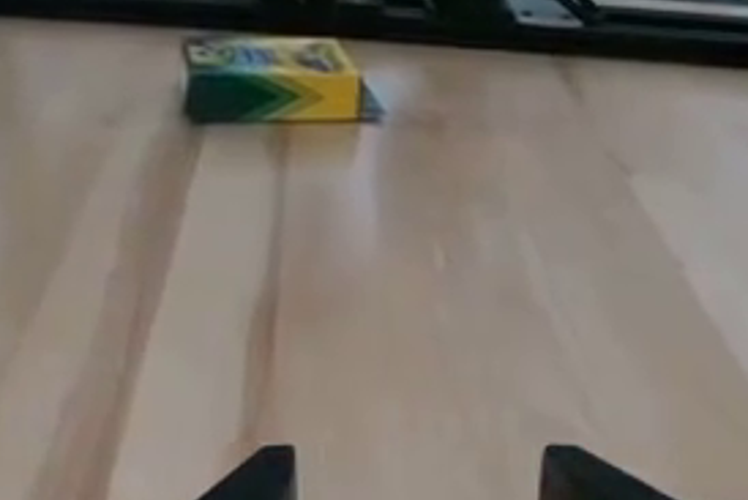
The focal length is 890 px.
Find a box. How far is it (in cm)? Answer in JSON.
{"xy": [263, 77], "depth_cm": 50.1}
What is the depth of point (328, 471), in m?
0.29
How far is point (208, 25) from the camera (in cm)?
64.5
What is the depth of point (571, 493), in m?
0.09
